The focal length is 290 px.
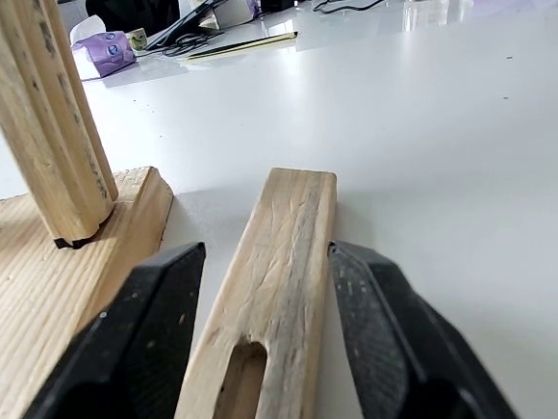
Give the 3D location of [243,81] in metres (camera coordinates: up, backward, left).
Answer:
(0.156, -0.371, 0.043)

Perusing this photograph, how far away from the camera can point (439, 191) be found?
150mm

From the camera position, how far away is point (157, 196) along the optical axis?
0.580ft

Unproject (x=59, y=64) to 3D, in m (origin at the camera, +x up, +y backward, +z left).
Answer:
(0.055, -0.114, 0.083)

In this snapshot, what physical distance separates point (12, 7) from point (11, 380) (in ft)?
0.393

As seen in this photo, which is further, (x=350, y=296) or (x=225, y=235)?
(x=225, y=235)

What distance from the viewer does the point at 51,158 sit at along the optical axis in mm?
118

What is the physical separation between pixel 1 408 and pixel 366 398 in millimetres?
106

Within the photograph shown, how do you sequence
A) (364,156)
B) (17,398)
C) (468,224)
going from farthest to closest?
1. (364,156)
2. (468,224)
3. (17,398)

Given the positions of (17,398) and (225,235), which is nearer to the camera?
(17,398)

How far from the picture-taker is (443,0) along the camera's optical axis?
500 millimetres

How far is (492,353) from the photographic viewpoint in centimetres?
8.6

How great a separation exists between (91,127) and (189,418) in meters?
0.126

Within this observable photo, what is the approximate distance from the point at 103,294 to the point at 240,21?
2.776 ft

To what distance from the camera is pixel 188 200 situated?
7.48 inches

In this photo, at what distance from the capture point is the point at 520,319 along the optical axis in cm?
9.3

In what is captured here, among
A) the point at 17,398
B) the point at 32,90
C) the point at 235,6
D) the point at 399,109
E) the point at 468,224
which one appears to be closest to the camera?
the point at 17,398

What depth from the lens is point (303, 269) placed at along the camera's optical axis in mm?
106

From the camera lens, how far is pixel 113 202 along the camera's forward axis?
156 millimetres

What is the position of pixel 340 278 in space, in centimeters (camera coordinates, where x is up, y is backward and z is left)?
(-2.3, -9.3, -2.0)

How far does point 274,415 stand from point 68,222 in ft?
0.393

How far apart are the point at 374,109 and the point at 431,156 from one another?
8.0 centimetres

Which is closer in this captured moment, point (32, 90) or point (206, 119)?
point (32, 90)
